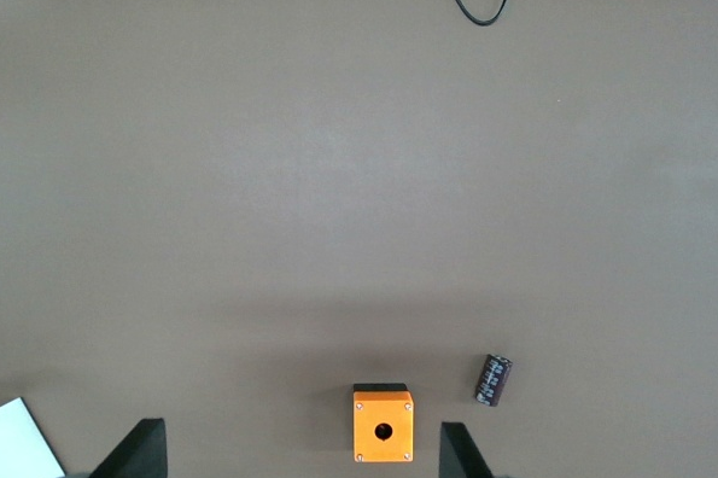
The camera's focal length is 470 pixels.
Q1. Tell me if the orange cube @ (384,425) is further right than the fingers.
A1. Yes.

Q2. How much reach is still needed along the approach axis to get level with the orange cube @ (384,425)? Answer in mm. Roughly is fine.
A2. 397 mm.

